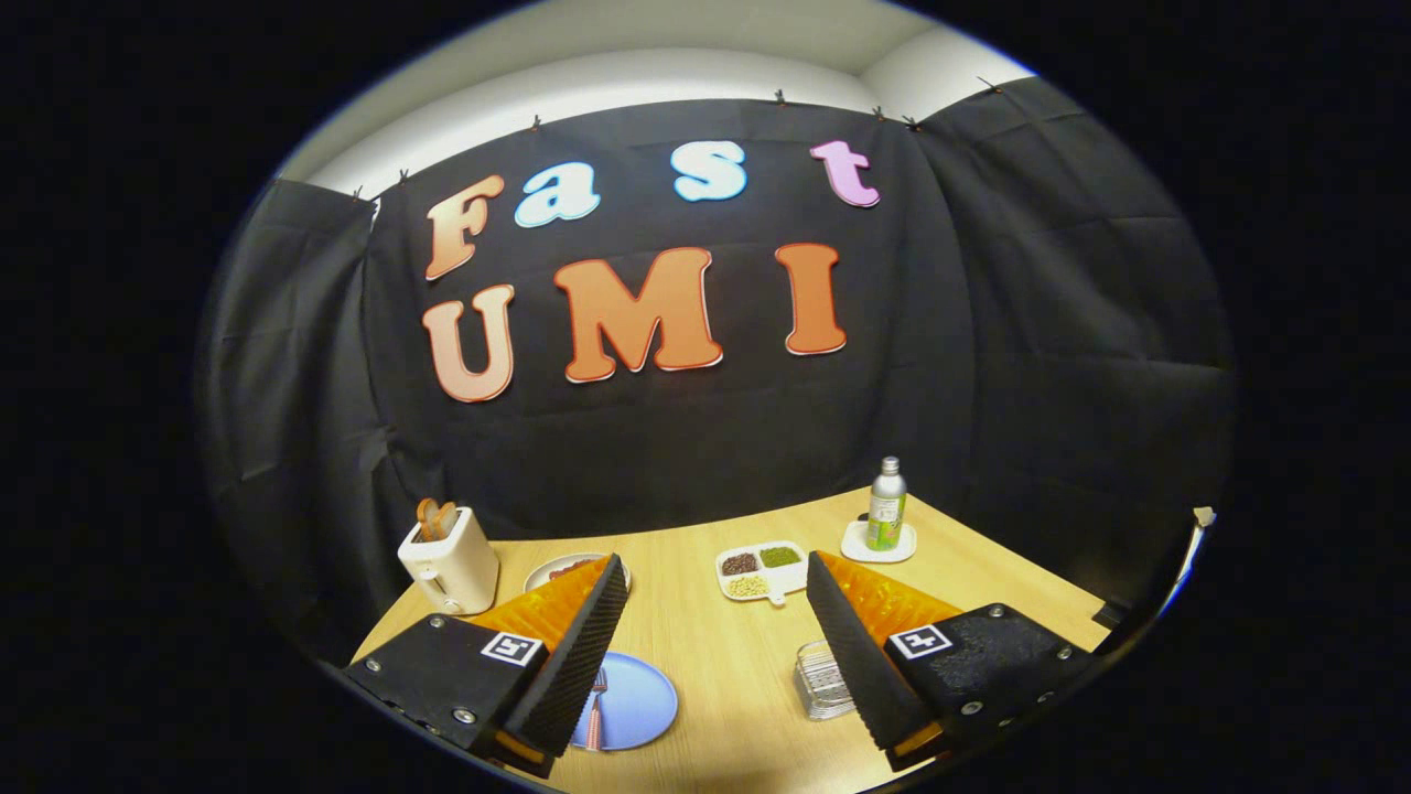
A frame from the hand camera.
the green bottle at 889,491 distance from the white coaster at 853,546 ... 149 mm
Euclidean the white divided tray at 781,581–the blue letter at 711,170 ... 1049 mm
